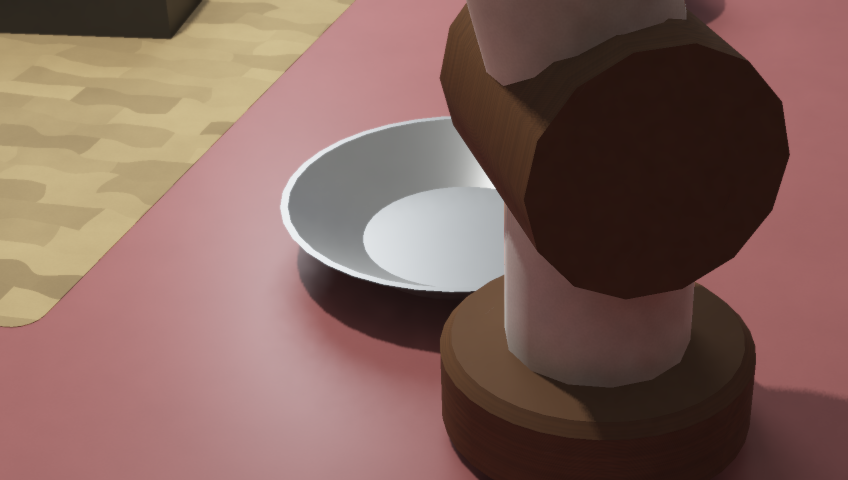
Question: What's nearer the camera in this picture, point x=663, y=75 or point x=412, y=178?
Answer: point x=663, y=75

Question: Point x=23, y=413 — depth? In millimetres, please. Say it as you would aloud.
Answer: five hundred thirty-four millimetres

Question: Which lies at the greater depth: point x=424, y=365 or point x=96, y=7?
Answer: point x=96, y=7

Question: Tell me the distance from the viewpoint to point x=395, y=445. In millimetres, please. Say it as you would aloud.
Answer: five hundred eleven millimetres

